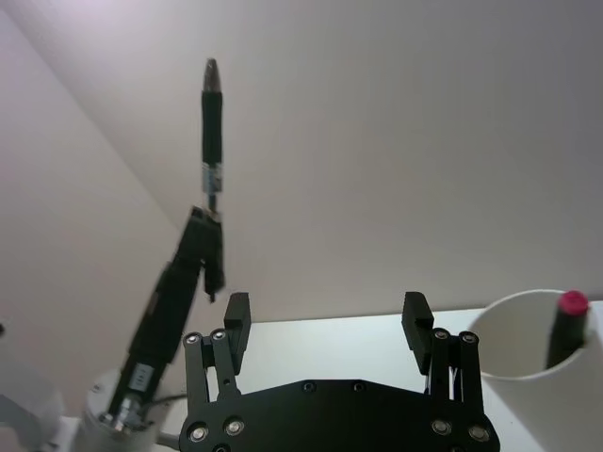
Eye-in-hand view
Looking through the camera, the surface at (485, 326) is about 29.8 centimeters away.
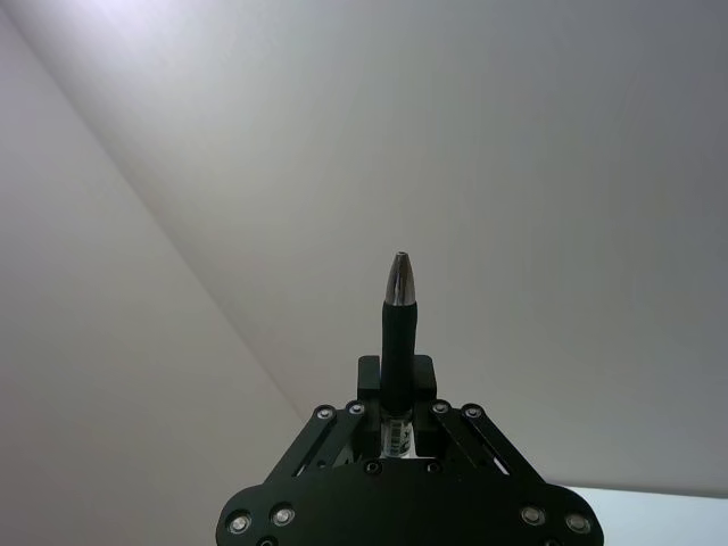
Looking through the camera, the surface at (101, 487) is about 64.5 centimeters away.
